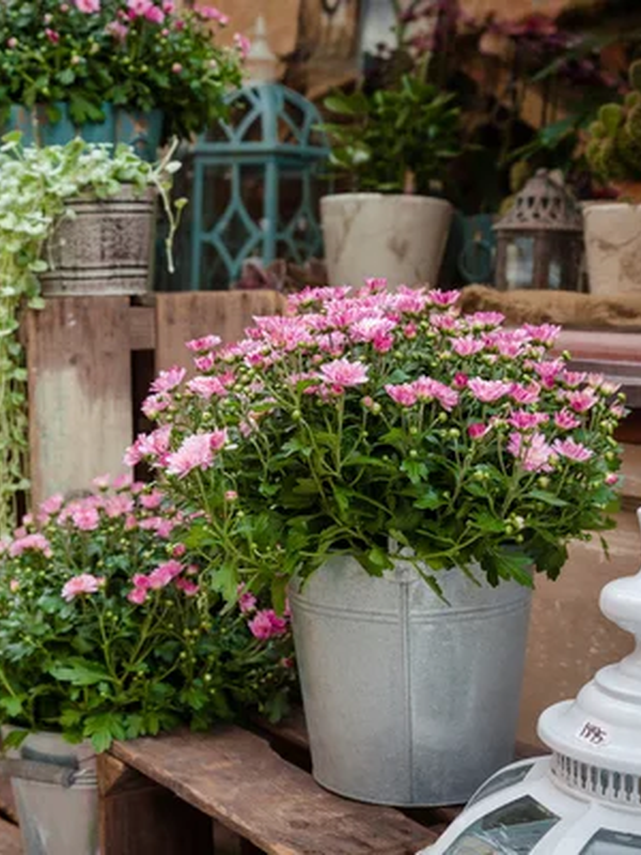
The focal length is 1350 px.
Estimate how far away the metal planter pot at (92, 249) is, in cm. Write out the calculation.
Edge pixels: (45, 247), (155, 247)
Real size ≈ 21.6 cm
Size in pixels = 155 − 45 = 110 px
Distance = focal length × real size / size in pixels = 1350 × 21.6 / 110 = 265.1 cm
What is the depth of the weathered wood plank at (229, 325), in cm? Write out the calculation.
Edge pixels: (154, 309), (282, 305)
Real size ≈ 26.5 cm
Size in pixels = √((282 − 154)² + (309 − 305)²) = 128 px
Distance = focal length × real size / size in pixels = 1350 × 26.5 / 128 = 279.5 cm
